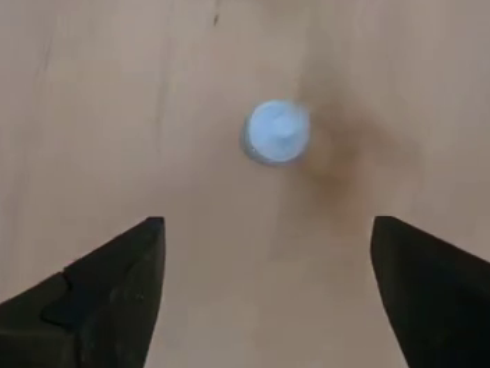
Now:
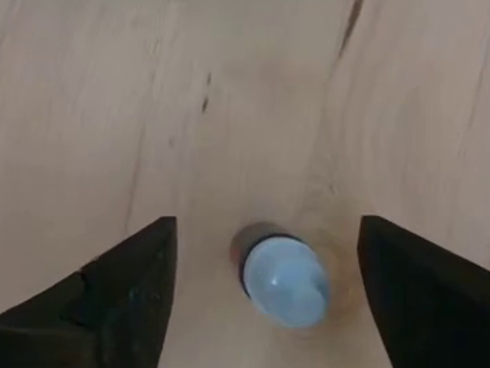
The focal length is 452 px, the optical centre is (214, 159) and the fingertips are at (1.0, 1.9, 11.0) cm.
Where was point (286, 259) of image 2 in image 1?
[281, 113]
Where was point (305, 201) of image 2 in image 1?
[300, 94]
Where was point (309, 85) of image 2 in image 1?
[300, 1]
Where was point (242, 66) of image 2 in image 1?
out of view
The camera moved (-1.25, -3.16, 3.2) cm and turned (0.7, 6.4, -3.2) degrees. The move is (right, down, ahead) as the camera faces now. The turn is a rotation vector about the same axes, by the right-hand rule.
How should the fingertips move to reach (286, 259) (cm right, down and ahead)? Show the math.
Match in image 1: (281, 113)
Lens distortion: small
With the camera's turn undone = (281, 113) rotated by (-0.7, -6.4, 3.2) degrees = (232, 121)
Disparity in y = 121 - 259 = -138 px
Pixels from centre = 121 - 159 = -38 px
Depth = (focal length * move down - pixels from centre * move ahead) / disparity = (452 * (-3.16) - (-38) * 3.2) / (-138) = (-1428.32 - (-121.6)) / (-138) = -1306.72 / (-138) = 9.5 cm
Right of the camera = (x - centre x) * depth / focal length = (286 - 214) * 9.5 / 452 = 1.5 cm
Down from the camera = (y - centre y) * depth / focal length = (259 - 159) * 9.5 / 452 = 2.1 cm
From the fingertips = (right, down, depth) - fingertips = (1.5, 2.1, 9.5) - (1.0, 1.9, 11.0) = (0.5, 0.2, -1.5) cm
Between the fingers? yes
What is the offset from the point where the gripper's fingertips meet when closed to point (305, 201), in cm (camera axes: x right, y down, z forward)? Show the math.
Match in image 1: (300, 94)
Lens distortion: small
With the camera's turn undone = (300, 94) rotated by (-0.7, -6.4, 3.2) degrees = (252, 104)
Disparity in y = 104 - 201 = -97 px
Pixels from centre = 104 - 159 = -55 px
Depth = (focal length * move down - pixels from centre * move ahead) / disparity = (452 * (-3.16) - (-55) * 3.2) / (-97) = (-1428.32 - (-176)) / (-97) = -1252.32 / (-97) = 12.9 cm
Right of the camera = (x - centre x) * depth / focal length = (305 - 214) * 12.9 / 452 = 2.6 cm
Down from the camera = (y - centre y) * depth / focal length = (201 - 159) * 12.9 / 452 = 1.2 cm
From the fingertips = (right, down, depth) - fingertips = (2.6, 1.2, 12.9) - (1.0, 1.9, 11.0) = (1.6, -0.7, 1.9) cm
Between the fingers? no
